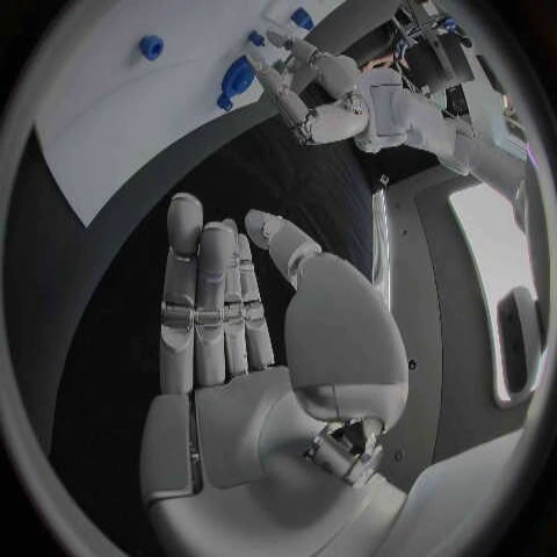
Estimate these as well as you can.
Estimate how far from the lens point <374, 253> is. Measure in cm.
205.7
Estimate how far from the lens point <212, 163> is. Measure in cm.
63.1
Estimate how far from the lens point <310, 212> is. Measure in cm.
108.7
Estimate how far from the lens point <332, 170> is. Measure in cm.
141.0
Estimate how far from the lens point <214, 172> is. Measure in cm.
63.4
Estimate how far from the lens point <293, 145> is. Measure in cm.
103.6
